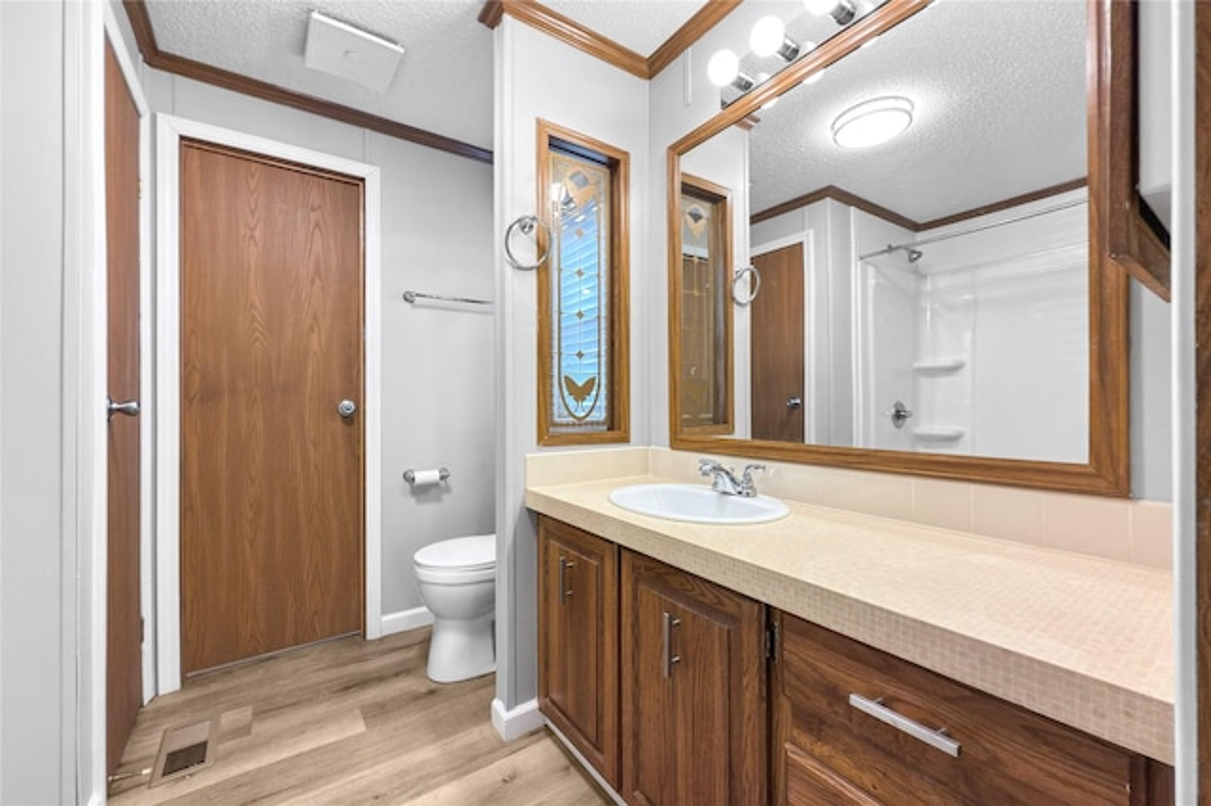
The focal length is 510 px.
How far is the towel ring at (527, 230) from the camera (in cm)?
165.8
